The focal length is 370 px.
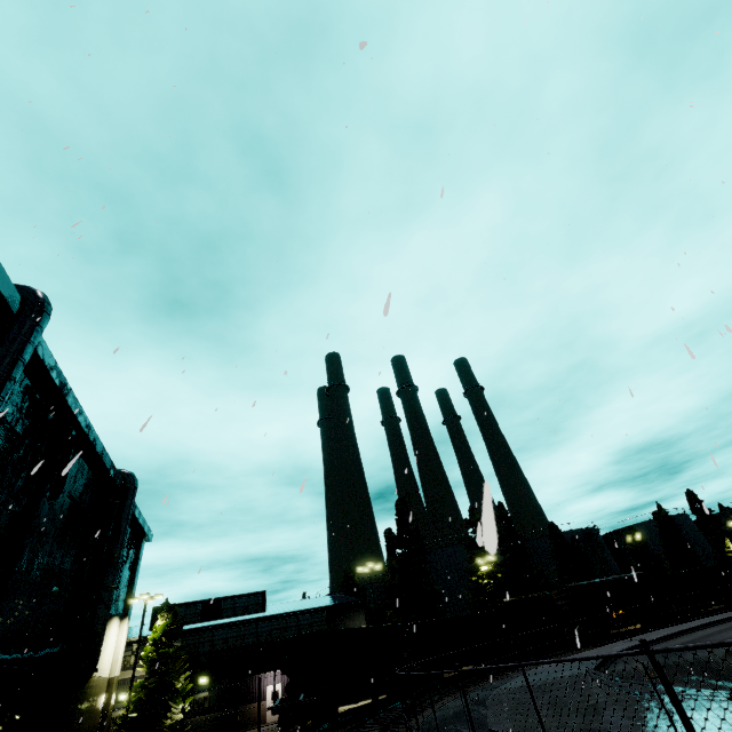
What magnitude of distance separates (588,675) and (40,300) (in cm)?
3043

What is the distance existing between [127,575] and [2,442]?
2273 centimetres

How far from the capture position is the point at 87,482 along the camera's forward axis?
23219 millimetres

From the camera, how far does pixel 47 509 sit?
58.1 feet

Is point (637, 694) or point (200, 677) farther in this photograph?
point (200, 677)

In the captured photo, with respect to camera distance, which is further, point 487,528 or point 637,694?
point 637,694

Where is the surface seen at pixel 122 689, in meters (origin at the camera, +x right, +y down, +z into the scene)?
(-19.97, 26.55, 30.08)

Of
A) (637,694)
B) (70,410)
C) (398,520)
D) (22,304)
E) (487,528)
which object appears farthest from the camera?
(398,520)

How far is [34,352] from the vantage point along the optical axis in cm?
1565

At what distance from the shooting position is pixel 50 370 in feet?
54.8

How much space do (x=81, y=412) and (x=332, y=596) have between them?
39.2 m

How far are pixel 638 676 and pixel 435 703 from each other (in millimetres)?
10695

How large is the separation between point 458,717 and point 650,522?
230 ft

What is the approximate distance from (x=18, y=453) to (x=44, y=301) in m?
7.13

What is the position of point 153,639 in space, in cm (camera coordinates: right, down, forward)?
(-1705, 2201, 2941)

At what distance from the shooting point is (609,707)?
1141cm

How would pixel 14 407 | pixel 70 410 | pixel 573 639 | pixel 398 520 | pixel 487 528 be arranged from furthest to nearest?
pixel 398 520 > pixel 573 639 > pixel 70 410 > pixel 14 407 > pixel 487 528

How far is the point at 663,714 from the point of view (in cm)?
955

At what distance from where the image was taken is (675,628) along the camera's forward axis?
32.9 m

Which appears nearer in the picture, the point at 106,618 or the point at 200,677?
the point at 106,618

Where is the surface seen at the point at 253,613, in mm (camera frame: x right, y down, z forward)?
(-11658, 25625, 37875)

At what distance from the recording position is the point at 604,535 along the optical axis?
70375 millimetres

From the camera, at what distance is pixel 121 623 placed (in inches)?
1182
